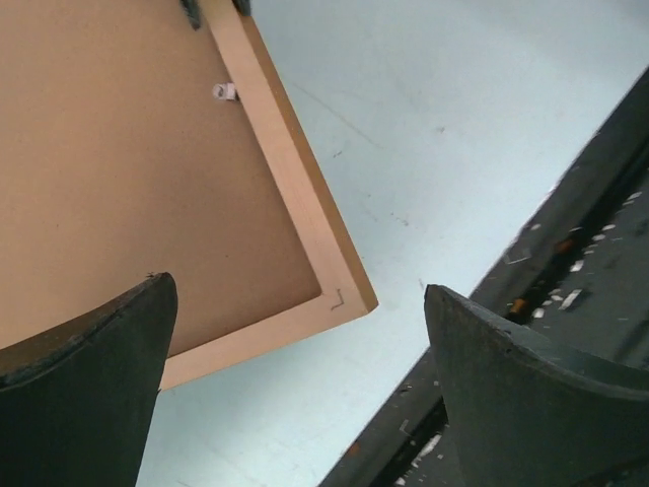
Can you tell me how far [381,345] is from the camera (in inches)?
10.60

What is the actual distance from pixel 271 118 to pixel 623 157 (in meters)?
0.199

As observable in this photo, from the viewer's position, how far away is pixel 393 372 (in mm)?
268

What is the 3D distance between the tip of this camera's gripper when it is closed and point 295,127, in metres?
0.084

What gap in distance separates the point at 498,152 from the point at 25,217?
0.306 m

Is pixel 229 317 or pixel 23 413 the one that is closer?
pixel 23 413

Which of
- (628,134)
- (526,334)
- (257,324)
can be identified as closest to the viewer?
(526,334)

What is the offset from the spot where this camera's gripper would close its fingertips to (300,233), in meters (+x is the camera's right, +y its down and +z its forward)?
(-0.001, -0.023, 0.039)

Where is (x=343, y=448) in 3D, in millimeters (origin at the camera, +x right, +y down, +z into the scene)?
(11, 128, 272)

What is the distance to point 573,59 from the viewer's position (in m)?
0.255

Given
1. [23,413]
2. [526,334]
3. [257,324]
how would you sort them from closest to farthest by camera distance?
[23,413] < [526,334] < [257,324]

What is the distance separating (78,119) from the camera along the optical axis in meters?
0.263

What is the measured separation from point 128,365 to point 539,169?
24.0 cm

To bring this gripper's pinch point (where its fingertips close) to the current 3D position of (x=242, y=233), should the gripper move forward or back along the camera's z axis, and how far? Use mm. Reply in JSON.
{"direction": "forward", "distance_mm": 66}

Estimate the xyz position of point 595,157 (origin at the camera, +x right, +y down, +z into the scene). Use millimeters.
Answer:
(153, -48, 253)

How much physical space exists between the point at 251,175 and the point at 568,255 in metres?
0.183

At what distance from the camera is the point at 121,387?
105mm

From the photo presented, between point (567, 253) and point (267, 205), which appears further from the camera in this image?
point (567, 253)

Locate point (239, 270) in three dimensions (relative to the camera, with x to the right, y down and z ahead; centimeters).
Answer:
(-4.2, 1.3, 21.5)

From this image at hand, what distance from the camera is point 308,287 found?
0.649ft

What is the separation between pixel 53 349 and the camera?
84 mm

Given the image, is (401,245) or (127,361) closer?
(127,361)

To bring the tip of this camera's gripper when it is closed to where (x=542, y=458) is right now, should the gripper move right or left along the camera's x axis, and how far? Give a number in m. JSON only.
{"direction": "right", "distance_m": 0.048}

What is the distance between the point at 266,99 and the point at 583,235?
0.191 metres

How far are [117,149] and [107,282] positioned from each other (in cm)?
8.0

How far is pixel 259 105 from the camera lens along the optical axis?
7.61 inches

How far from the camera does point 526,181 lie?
258 millimetres
